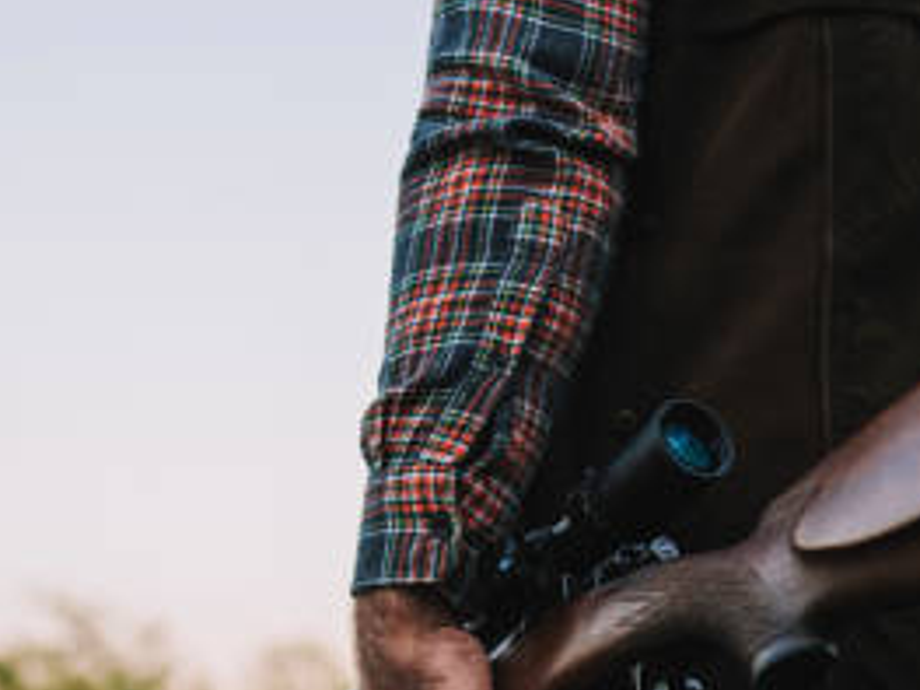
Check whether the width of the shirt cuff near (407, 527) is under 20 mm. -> nope
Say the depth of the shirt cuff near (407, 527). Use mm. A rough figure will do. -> 759 mm
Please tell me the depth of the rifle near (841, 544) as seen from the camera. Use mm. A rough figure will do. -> 669 mm
